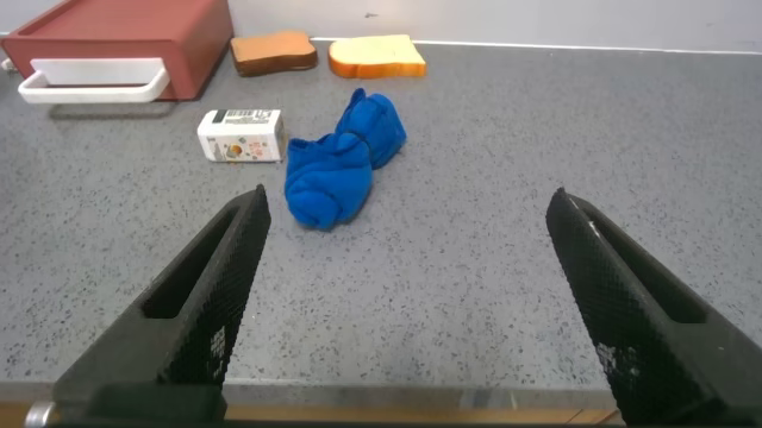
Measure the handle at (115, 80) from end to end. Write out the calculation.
Actual size ~ 15.5 cm
Opposite edges: (24, 80), (168, 80)
Apparent size = 168 - 24 = 144 px
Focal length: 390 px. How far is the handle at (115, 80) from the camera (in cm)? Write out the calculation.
Distance = focal length * actual size / apparent size = 390 * 15.5 / 144 = 42.0 cm
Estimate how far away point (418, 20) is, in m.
0.616
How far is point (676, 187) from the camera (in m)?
0.391
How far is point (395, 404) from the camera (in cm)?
25.5
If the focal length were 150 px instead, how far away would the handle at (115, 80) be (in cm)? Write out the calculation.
Distance = focal length * actual size / apparent size = 150 * 15.5 / 144 = 16.1 cm
